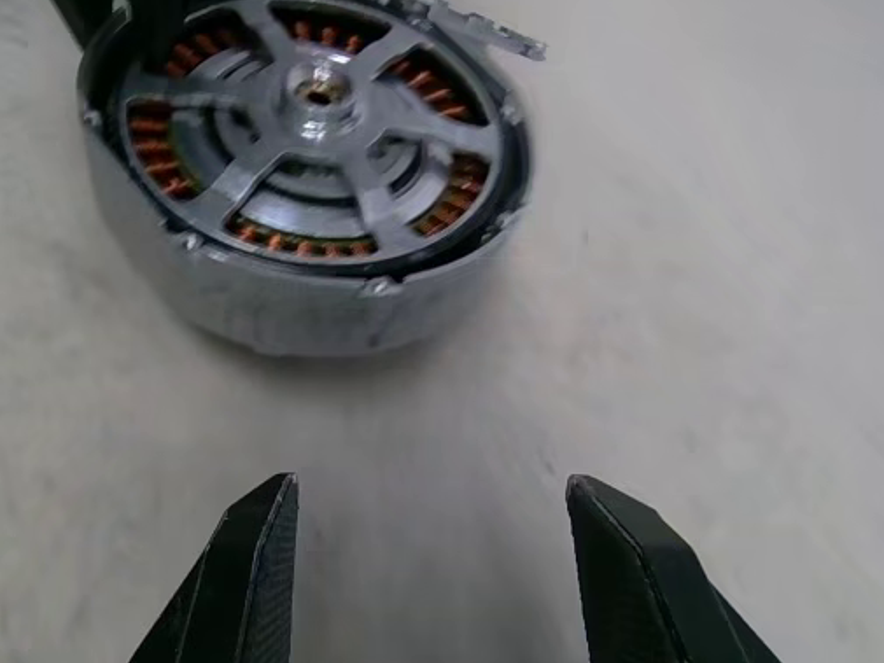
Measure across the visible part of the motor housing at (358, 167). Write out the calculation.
Actual span ≈ 9.7 cm
Endpoints: (90, 167), (533, 167)
Span in pixels = 533 - 90 = 443 px
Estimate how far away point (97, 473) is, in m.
0.14
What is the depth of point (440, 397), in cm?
17.2
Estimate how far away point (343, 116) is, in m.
0.15
